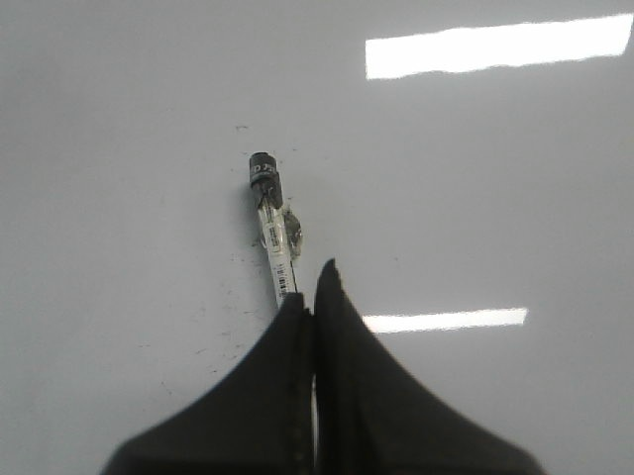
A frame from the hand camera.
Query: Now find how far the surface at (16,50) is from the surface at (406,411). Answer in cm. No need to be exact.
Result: approximately 46 centimeters
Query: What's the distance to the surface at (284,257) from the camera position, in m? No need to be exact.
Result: approximately 0.33 meters
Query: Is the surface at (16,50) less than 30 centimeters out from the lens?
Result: no
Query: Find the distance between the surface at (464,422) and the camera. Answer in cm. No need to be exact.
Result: approximately 7 centimeters
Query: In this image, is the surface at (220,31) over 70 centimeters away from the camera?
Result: no
